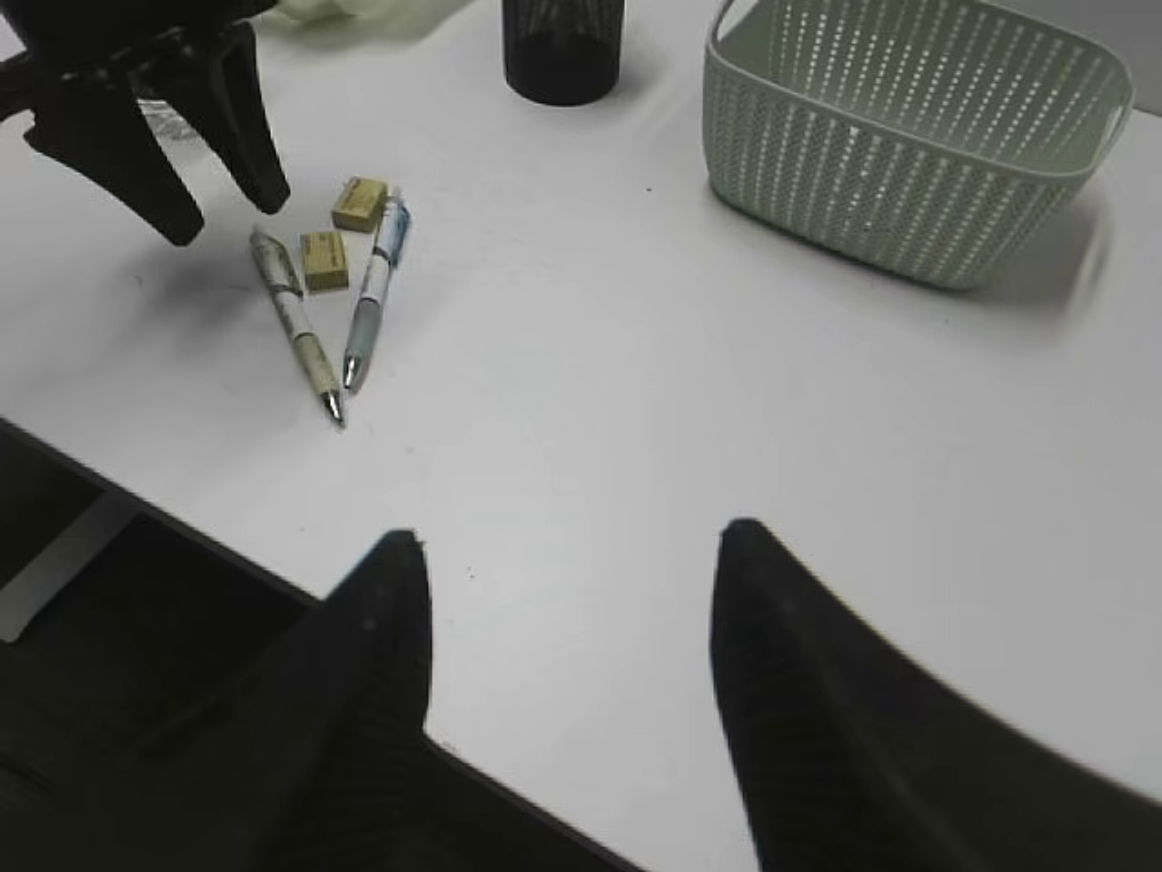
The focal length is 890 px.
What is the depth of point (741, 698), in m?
0.106
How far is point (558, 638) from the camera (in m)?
0.353
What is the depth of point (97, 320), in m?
0.446
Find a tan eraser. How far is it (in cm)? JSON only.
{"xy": [324, 255], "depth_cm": 46.6}
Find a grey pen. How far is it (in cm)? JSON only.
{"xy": [396, 218], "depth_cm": 49.1}
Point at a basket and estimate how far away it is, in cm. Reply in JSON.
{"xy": [848, 128], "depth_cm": 43.2}
